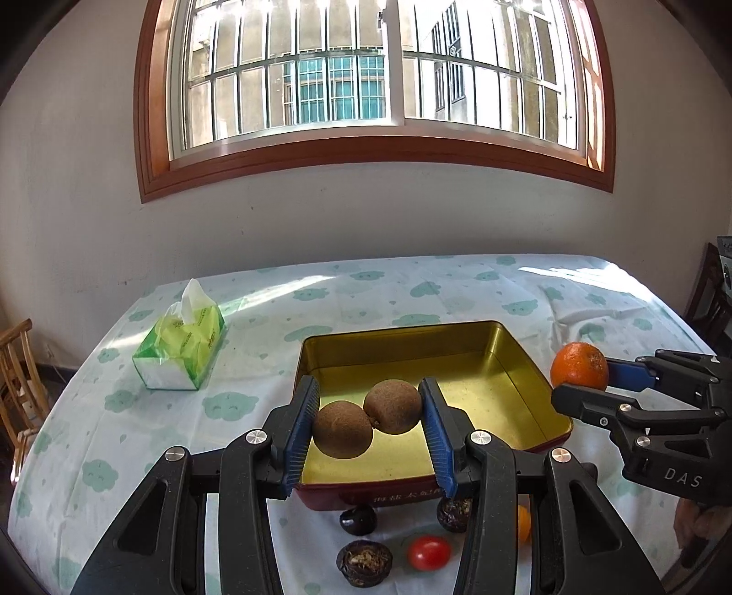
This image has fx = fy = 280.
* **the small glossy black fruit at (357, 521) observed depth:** 161 mm
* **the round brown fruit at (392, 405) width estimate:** 23 mm
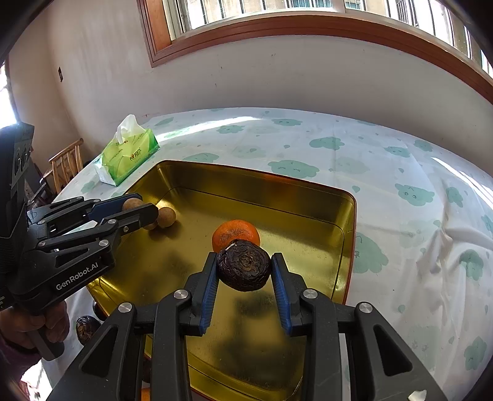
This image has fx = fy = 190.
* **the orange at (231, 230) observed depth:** 158 mm
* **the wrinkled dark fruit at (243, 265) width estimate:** 33 mm
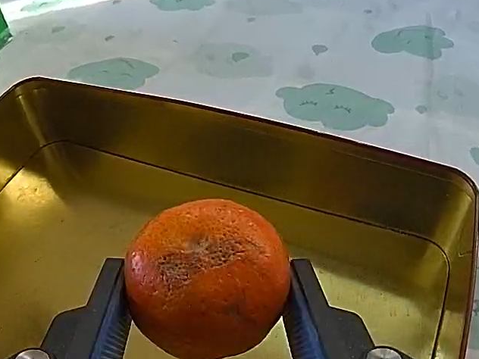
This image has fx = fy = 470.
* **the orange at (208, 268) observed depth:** 100 mm
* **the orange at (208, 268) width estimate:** 38 mm
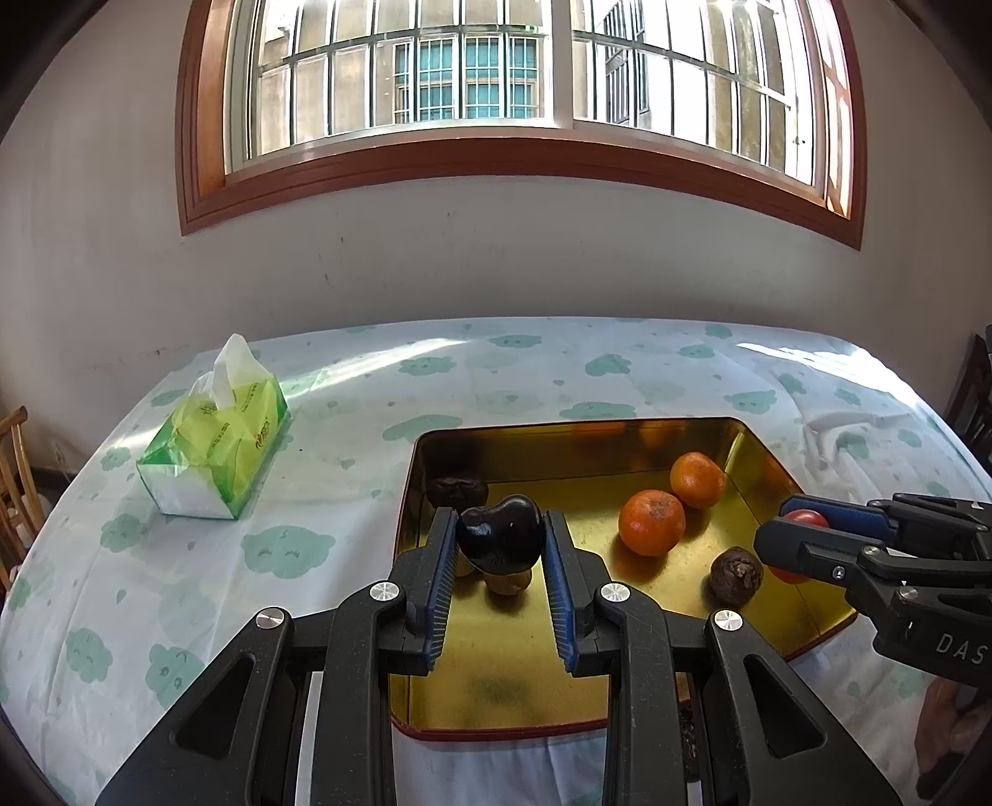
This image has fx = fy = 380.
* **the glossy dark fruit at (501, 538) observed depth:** 110 mm
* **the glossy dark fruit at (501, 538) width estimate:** 26 mm
